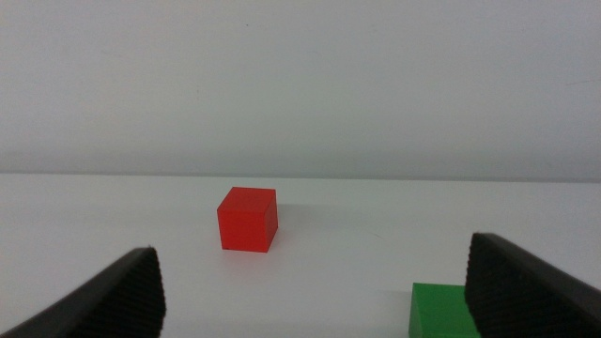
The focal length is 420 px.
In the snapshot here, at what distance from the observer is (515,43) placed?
22.17 inches

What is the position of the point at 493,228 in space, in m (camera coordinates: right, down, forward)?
(0.214, 0.067, 0.474)

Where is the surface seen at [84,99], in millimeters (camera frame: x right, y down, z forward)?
(-325, -102, 643)

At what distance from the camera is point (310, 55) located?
1.941ft

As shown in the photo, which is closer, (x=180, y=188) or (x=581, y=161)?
(x=180, y=188)

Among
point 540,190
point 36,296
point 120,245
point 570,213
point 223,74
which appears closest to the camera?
point 36,296

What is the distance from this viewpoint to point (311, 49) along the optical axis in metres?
0.59

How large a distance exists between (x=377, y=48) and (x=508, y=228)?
0.928 feet

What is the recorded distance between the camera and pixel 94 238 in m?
0.44

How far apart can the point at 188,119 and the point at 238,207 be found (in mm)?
271

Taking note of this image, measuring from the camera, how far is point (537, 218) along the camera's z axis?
0.49 meters

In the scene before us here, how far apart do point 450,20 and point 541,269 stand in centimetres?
53.0

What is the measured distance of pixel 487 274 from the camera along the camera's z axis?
0.348 ft

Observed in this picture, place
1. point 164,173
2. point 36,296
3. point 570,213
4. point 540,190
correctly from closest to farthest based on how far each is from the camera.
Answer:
point 36,296
point 570,213
point 540,190
point 164,173

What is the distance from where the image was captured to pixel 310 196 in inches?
20.76

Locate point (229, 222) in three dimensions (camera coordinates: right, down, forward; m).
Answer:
(-0.072, 0.056, 0.431)

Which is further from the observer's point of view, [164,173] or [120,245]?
[164,173]

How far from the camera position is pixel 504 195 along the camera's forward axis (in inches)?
21.22

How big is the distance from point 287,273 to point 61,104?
0.47 meters

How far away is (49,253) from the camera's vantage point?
0.42 m

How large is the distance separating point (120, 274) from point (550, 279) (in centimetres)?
9.3

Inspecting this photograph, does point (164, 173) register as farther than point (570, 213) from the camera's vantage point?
Yes

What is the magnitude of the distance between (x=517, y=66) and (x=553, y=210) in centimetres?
20.0
